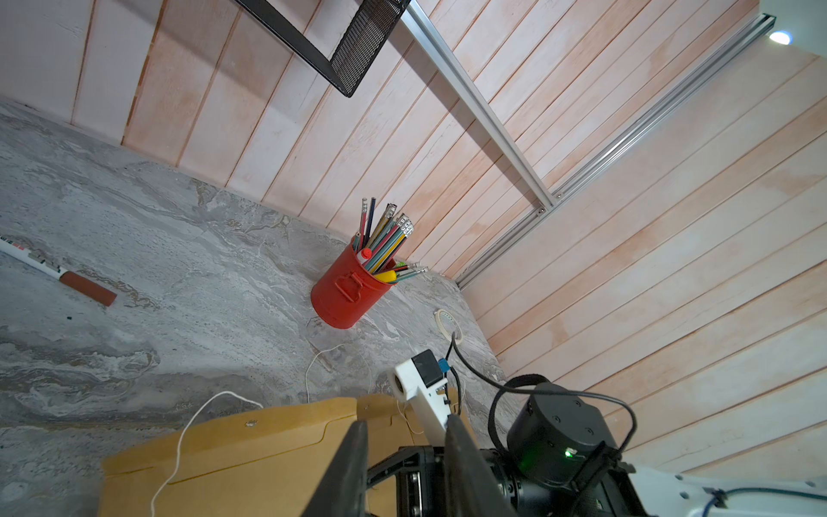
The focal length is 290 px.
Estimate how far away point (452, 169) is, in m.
0.689
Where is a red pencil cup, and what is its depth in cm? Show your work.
Pixel: (346, 293)
Edge pixels: (326, 271), (366, 311)
Size in pixels = √((366 − 326)² + (311 − 271)²) = 57 px
Physical size ≈ 8.4 cm
Depth = focal length × physical size / size in pixels = 290 × 8.4 / 57 = 42.7 cm
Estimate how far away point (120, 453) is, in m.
0.211
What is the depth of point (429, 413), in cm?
25.7
